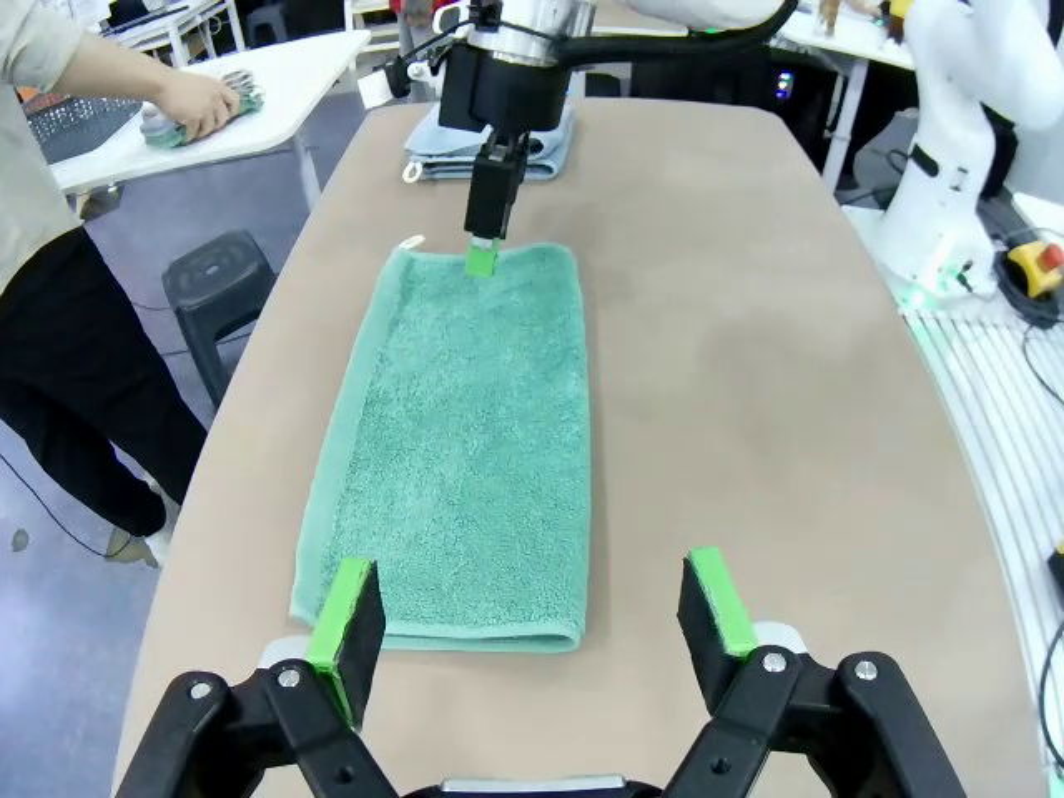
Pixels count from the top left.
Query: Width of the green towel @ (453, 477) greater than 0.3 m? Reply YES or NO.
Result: NO.
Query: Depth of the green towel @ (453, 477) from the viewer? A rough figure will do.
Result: 0.40 m.
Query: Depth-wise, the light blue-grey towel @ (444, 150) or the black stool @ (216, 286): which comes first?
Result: The light blue-grey towel.
